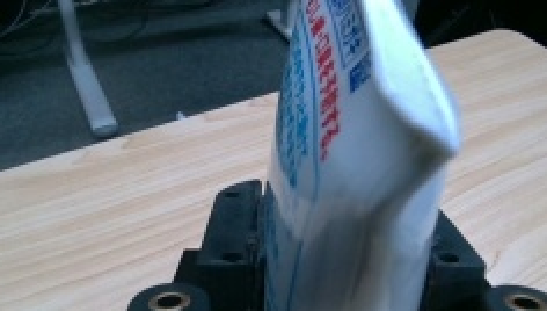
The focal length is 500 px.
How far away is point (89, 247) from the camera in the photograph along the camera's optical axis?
1.081ft

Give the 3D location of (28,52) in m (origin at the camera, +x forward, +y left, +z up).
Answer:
(1.674, 0.811, 0.340)

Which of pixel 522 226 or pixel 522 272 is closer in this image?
pixel 522 272

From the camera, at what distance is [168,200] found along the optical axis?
14.38 inches

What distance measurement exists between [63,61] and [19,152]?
0.441 m

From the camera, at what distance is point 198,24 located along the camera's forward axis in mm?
1871

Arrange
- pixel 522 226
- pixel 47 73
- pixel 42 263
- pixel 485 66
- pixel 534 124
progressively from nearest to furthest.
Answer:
pixel 42 263 → pixel 522 226 → pixel 534 124 → pixel 485 66 → pixel 47 73

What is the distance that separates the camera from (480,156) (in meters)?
0.427

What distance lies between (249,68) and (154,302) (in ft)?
5.371

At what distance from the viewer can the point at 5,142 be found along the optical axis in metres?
1.348

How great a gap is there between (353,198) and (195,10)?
78.27 inches

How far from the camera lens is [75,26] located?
151.2 cm

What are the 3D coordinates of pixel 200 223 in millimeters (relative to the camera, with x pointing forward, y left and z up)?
(351, 52, -48)

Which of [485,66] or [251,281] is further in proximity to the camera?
[485,66]

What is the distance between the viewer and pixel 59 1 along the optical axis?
1.451 m

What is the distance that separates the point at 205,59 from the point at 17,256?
144.1cm

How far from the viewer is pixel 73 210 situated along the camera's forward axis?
35.3cm

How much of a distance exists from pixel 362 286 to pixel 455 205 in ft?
1.115

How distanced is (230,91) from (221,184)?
121.7cm

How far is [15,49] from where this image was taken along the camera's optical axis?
1.676 meters

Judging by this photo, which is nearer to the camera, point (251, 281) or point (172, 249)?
point (251, 281)

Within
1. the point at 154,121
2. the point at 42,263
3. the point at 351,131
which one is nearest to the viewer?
the point at 351,131

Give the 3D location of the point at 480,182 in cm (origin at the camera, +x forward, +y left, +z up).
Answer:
(40.2, -16.6, -2.2)
